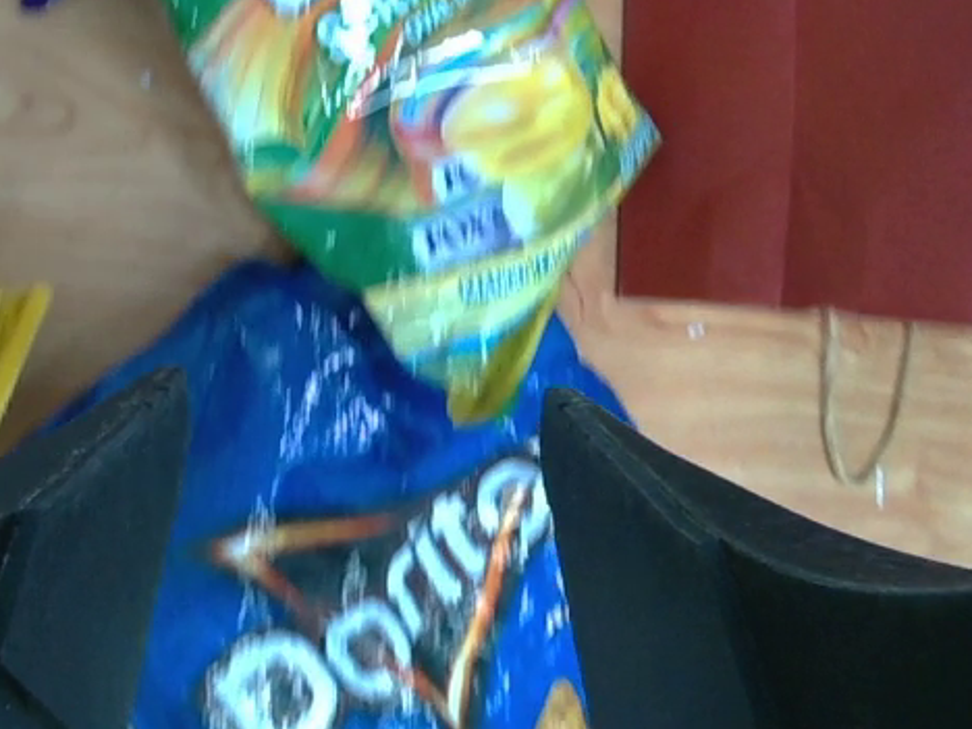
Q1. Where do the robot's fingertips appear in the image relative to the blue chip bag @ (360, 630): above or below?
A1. above

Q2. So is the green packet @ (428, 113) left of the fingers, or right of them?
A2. right

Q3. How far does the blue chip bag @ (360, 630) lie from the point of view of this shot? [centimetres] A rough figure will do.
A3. 22

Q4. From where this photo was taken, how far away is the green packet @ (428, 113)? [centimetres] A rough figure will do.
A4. 20

